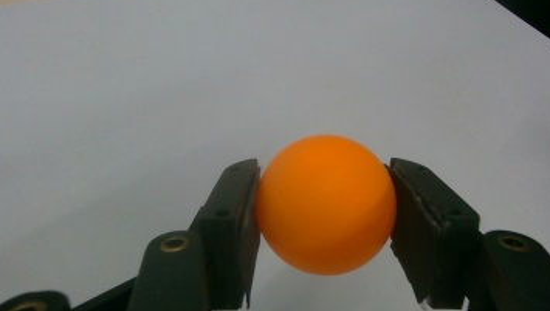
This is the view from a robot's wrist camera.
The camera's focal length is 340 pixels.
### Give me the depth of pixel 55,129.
The depth is 19.4 centimeters.

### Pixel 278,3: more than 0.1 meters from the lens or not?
yes

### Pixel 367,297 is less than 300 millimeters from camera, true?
yes

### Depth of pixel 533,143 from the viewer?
That's 28.0 centimeters.

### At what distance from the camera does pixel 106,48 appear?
I'd estimate 23.5 centimeters.

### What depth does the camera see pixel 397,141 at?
24.6 centimeters.

